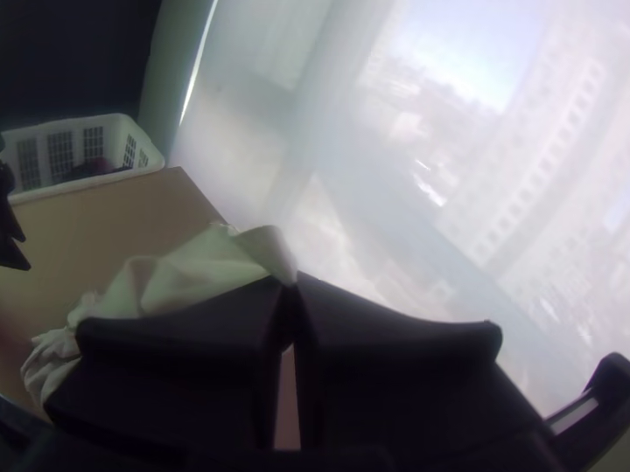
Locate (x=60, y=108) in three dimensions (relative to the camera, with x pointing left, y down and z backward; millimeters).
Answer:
(1299, -613, -1021)

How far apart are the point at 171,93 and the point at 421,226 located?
1.15 metres

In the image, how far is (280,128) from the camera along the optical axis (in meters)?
0.80

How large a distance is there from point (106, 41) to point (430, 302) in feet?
5.65

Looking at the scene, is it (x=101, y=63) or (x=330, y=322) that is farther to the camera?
(x=101, y=63)

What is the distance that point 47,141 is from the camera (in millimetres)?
679

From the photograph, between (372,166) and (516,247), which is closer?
(516,247)

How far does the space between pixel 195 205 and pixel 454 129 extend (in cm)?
63.2

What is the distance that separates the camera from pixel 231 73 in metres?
0.86

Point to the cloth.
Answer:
(194, 271)

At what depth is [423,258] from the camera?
2.174 feet

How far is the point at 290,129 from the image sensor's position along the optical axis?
0.79 m

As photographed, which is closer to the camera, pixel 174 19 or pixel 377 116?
pixel 377 116

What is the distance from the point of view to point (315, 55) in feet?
2.19

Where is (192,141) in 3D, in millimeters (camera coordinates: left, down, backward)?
(489, -373, -1086)

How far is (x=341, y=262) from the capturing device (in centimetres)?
80.9

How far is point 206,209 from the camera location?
2.388ft

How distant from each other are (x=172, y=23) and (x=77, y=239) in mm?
1121
